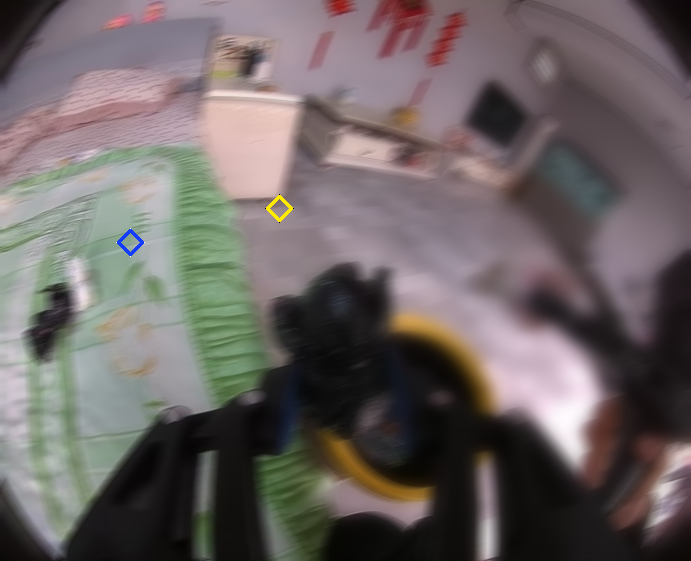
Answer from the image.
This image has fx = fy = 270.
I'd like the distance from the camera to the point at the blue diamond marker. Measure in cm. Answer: about 33.7 cm
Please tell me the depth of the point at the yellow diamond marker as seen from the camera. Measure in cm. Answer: about 140.0 cm
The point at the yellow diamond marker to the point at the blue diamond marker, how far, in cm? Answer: about 111.3 cm
